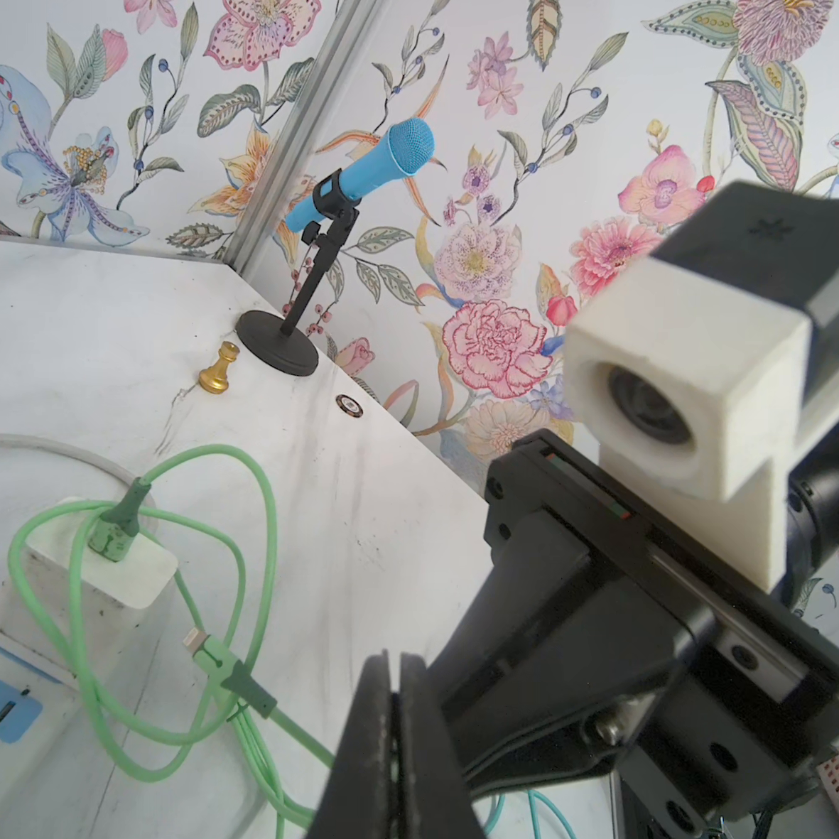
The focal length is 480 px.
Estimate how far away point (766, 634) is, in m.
0.107
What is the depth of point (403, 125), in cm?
48.5
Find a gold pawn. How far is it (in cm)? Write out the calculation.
Position in the image: (217, 374)
Endpoints: (206, 390), (238, 348)
Size in the image = √((238 − 206)² + (390 − 348)²) = 53 px
Real size ≈ 5.1 cm
Depth = focal length × real size ÷ size in the image = 480 × 5.1 ÷ 53 = 46.2 cm
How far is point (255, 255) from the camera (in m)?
0.798
